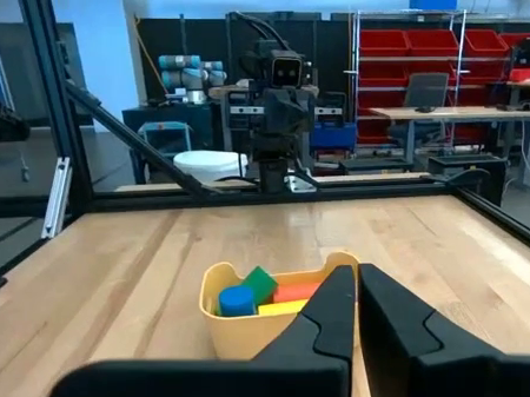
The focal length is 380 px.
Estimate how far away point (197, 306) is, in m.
0.418
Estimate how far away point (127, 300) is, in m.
0.429
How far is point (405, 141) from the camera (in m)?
3.299
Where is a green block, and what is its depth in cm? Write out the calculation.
Position in the image: (263, 284)
Edge pixels: (249, 275), (269, 296)
Size in pixels = sqrt((269 - 249)^2 + (296 - 275)^2) = 29 px
Physical size ≈ 2.9 cm
Depth = focal length * physical size / size in pixels = 380 * 2.9 / 29 = 38.0 cm
